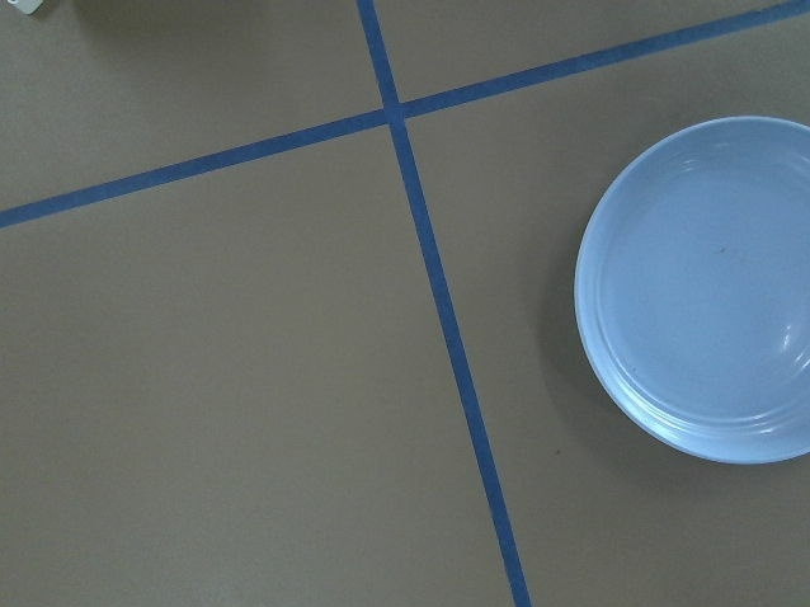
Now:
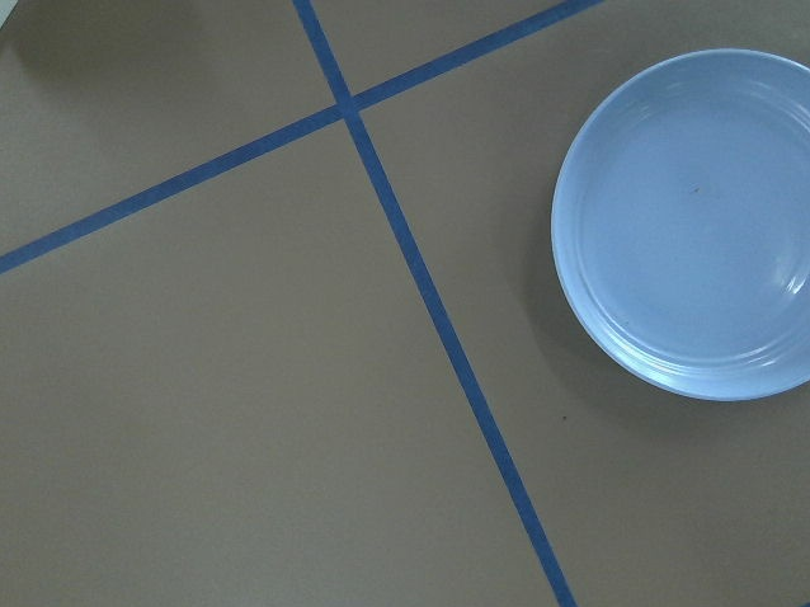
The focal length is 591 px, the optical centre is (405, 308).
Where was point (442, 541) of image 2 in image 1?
[418, 553]
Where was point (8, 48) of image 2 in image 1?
[67, 3]
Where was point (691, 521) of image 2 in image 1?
[664, 571]
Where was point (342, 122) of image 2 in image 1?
[386, 127]
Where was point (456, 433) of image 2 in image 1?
[449, 450]
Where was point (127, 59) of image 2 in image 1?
[184, 30]
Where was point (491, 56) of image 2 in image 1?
[543, 86]
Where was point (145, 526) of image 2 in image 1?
[128, 492]
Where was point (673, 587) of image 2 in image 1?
out of view
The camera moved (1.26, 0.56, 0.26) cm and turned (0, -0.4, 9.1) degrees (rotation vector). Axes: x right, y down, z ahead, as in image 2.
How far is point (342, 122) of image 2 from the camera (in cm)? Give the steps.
In image 1: (386, 127)
Lens distortion: small
With the camera's turn undone = (386, 127) rotated by (0, 0.4, -9.1) degrees = (362, 132)
Shift in x = 362 - 342 = 20 px
Pixels from centre = 362 - 405 = -43 px
Depth = (focal length * move right - pixels from centre * move ahead) / shift = (591 * 1.26 - (-43) * 0.26) / 20 = (744.66 - (-11.18)) / 20 = 755.84 / 20 = 37.8 cm
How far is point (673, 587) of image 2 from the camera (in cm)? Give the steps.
In image 1: out of view, so can't triangulate
Estimated depth: about 36.9 cm
